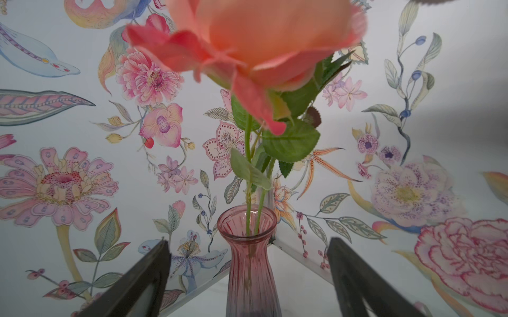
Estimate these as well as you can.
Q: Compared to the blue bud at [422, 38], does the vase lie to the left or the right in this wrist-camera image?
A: Left.
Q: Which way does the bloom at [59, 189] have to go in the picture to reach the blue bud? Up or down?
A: Up.
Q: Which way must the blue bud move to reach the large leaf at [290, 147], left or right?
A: Left.
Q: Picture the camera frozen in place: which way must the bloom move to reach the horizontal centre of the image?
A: Right.
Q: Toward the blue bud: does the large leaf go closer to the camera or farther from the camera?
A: Farther.
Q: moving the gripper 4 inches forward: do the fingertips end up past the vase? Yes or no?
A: Yes.
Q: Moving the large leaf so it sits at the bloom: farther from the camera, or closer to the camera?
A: Farther.
